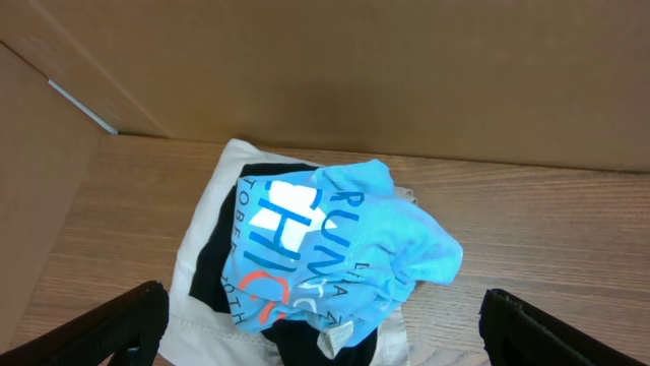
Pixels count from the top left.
- Quick one: depth of the spot at pixel x=136, y=59 (cm)?
- ~36.0cm.
- Does the spot at pixel x=452, y=298 lie beyond 29cm of the camera?
- Yes.
- Give me the range from the camera to the spot at pixel x=3, y=214. Give it in cm.
- ~40.7cm.
- i need the depth for the spot at pixel x=255, y=299
Give it in cm.
- ~33.5cm.
- How far from the camera would you say the spot at pixel x=19, y=131 is (cm)?
- ~41.4cm.
- camera to the spot at pixel x=497, y=267 distance pls
Give it in cm.
- ~42.6cm.
- Work out how far the spot at pixel x=345, y=325 is from the camera's viewpoint. Give it in cm.
- ~31.6cm.
- Tell me how far it is between the spot at pixel x=19, y=131 and the spot at pixel x=136, y=59. Give it in cm.
- ~20.1cm.
